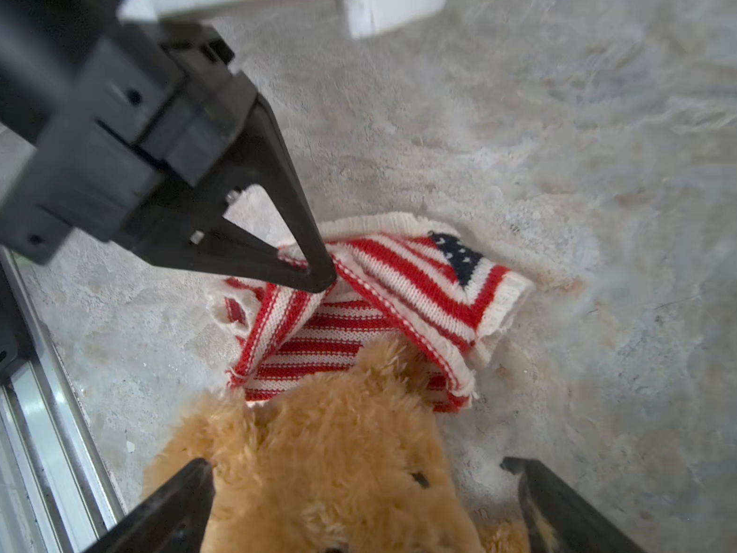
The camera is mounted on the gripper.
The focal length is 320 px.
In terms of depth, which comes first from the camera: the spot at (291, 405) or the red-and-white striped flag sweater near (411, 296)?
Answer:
The spot at (291, 405)
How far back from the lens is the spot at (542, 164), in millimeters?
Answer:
212 mm
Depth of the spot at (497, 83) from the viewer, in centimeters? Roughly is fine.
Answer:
23 cm
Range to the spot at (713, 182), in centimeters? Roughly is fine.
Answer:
19 cm
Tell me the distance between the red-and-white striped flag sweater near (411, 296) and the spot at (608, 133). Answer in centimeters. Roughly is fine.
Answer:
17 cm
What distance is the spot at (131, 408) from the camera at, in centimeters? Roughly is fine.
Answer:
23 cm
